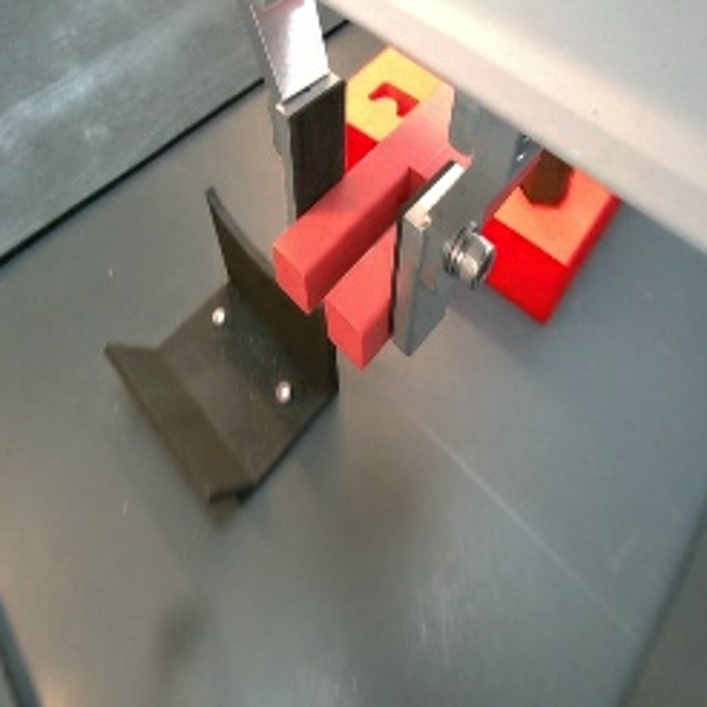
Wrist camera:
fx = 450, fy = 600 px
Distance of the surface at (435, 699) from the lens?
235 millimetres
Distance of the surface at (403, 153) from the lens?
159 millimetres
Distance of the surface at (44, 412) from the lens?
320 millimetres
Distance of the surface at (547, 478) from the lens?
287 millimetres
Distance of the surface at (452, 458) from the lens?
296 millimetres
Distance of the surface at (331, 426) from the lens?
309 millimetres
